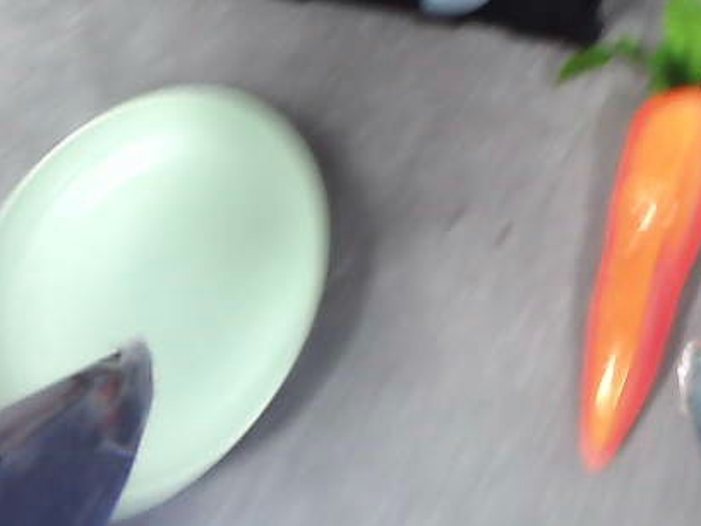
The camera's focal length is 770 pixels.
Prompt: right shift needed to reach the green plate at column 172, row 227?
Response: no

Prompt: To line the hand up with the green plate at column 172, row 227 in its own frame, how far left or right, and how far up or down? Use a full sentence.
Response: To line the gripper up with the green plate at column 172, row 227 in its own frame, it should move 5.0 inches left and 3.0 inches down.

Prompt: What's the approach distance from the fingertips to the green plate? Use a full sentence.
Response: Along the gripper's pointing direction, the green plate lies ahead of the fingertips by 9.9 inches.

